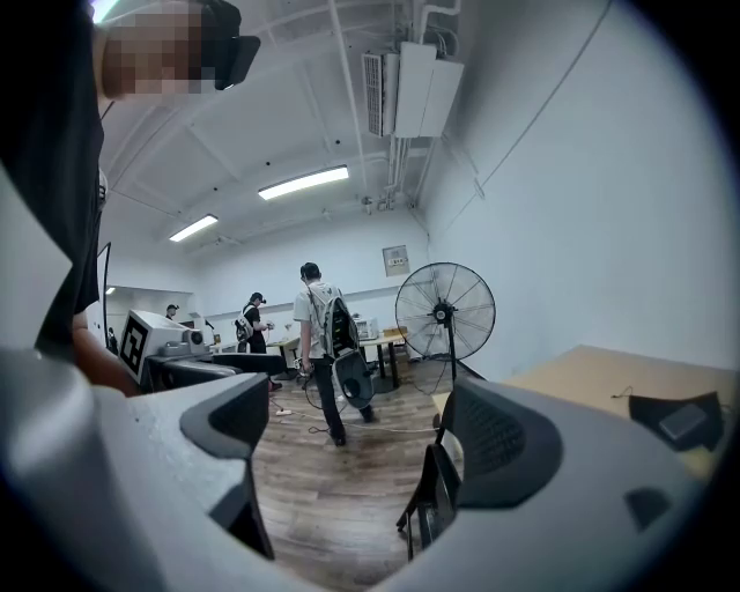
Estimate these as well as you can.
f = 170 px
<question>The spot at pixel (x=234, y=186) — depth? Answer in a sentence.</question>
<answer>The spot at pixel (x=234, y=186) is at a depth of 234 cm.</answer>
<question>How far off is the spot at pixel (x=378, y=205) from whoever took this picture? Answer in a sentence.</question>
<answer>From where the picture was taken, the spot at pixel (x=378, y=205) is about 332 cm away.</answer>
<question>If you measured from the camera, how much farther would the spot at pixel (x=313, y=428) be than the spot at pixel (x=497, y=193)? Answer in a sentence.</question>
<answer>The camera's distance to the spot at pixel (x=313, y=428) is greater than its distance to the spot at pixel (x=497, y=193) by 39 cm.</answer>
